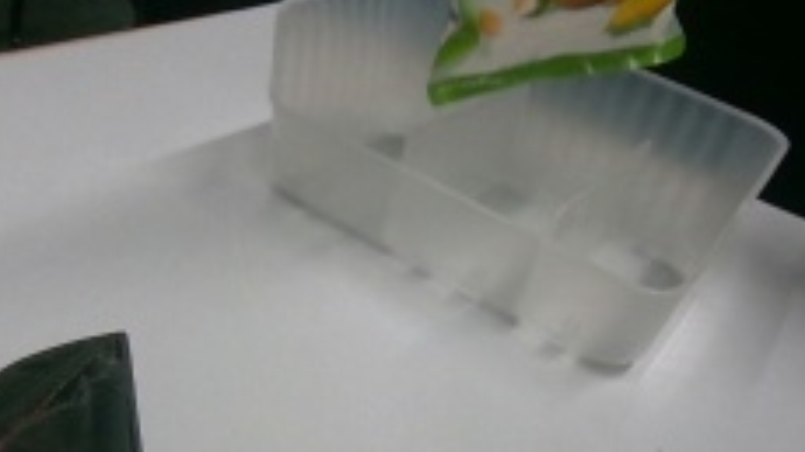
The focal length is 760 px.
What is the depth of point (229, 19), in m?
0.57
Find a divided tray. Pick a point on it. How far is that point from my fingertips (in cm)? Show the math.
Where the fingertips would meet: at (510, 384), depth ≈ 11.2 cm
Divided tray: at (523, 183), depth ≈ 44.9 cm
Ahead = object depth − fingertip depth = 44.9 − 11.2 = 33.7 cm
Right of the fingertips ≈ 4.0 cm
Down from the fingertips ≈ -9.8 cm
Straight-line distance = √(ahead² + right² + down²) = √(33.7² + 4.0² + (-9.8)²) = 35.3 cm
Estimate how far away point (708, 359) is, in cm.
36.7
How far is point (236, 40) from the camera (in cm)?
54.3
